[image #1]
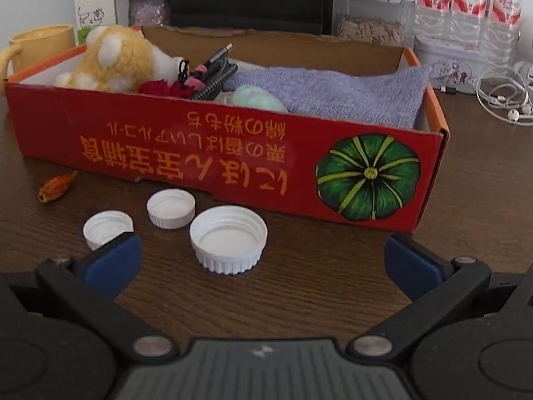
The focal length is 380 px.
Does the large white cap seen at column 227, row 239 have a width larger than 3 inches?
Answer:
no
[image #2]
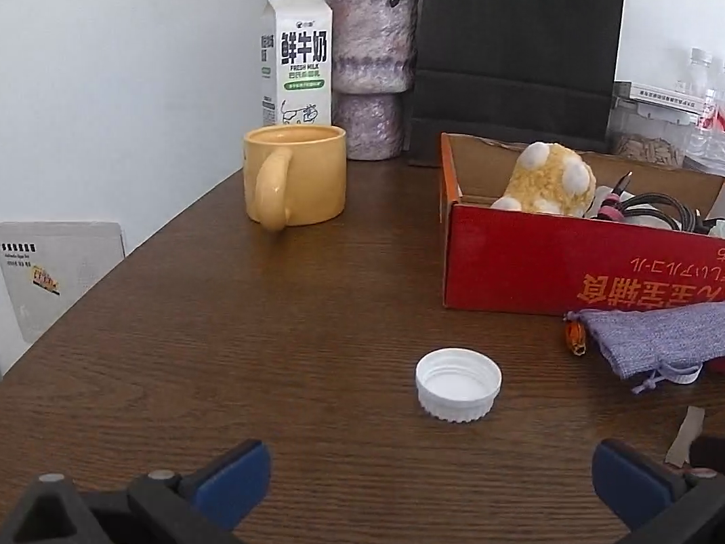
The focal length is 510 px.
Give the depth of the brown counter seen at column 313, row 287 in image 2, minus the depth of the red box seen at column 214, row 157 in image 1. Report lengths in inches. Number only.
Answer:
4.6
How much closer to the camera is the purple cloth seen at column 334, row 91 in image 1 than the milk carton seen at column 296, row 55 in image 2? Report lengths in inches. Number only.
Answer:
10.1
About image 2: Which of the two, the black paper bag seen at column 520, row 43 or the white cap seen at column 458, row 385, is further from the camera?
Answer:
black paper bag
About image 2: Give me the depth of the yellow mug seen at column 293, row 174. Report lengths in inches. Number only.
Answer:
16.1
